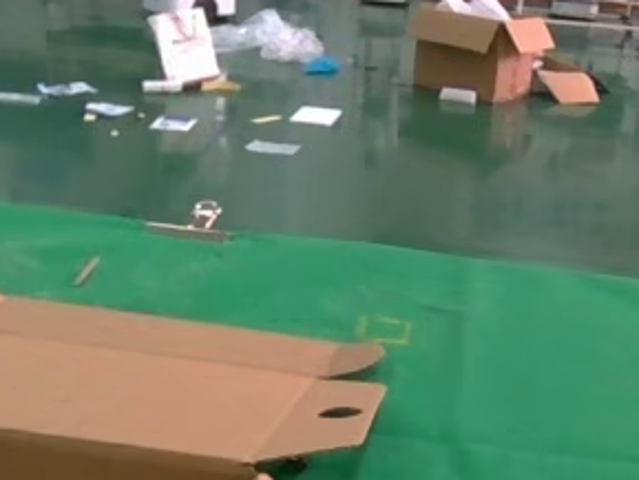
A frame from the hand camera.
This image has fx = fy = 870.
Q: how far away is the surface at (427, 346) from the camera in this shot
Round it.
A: Around 0.60 m.
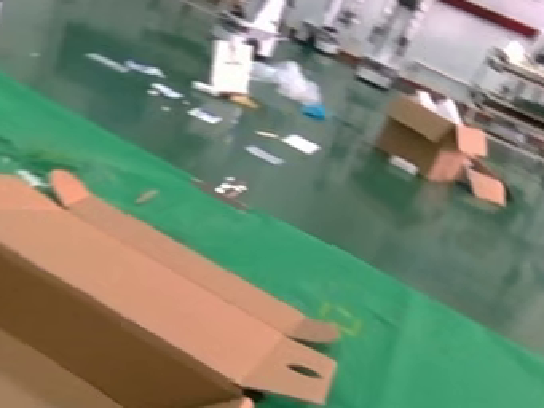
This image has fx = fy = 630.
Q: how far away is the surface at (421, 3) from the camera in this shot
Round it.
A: Around 6.05 m.
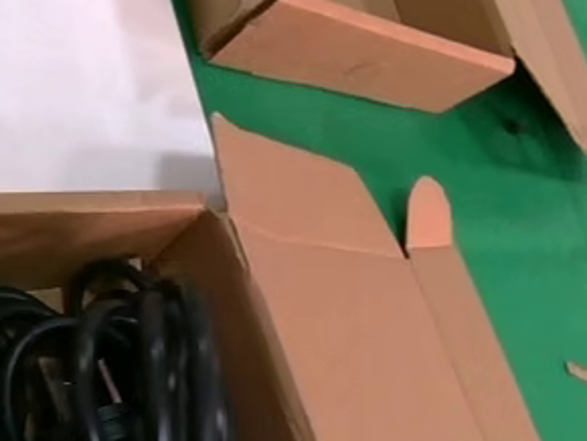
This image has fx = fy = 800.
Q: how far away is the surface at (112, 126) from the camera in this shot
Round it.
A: Around 0.30 m.
